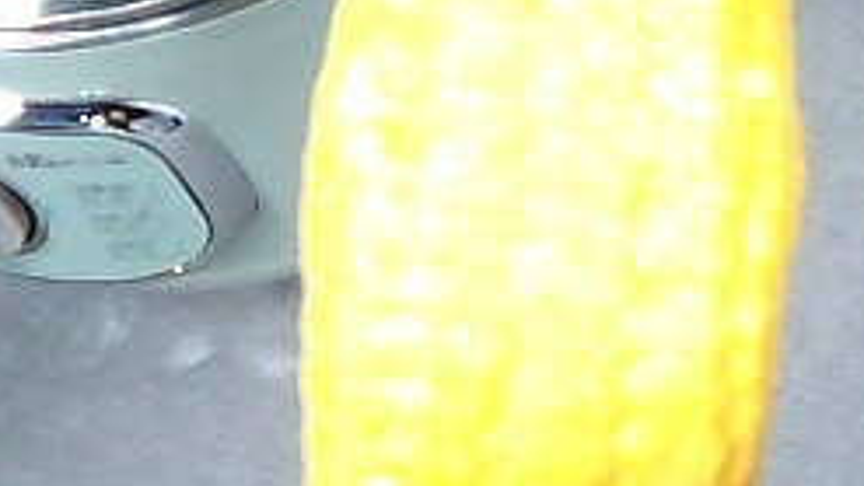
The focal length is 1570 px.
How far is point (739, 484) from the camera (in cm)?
11.1
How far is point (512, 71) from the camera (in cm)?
10.7
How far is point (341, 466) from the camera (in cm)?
11.2
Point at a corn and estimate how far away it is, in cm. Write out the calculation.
Pixel: (550, 145)
Opposite edges: (306, 354), (775, 366)
Span in the image = sqrt((775 - 306)**2 + (366 - 354)**2) = 469 px
Real span ~ 3.3 cm
Depth = focal length * real span / span in the image = 1570 * 3.3 / 469 = 11.0 cm
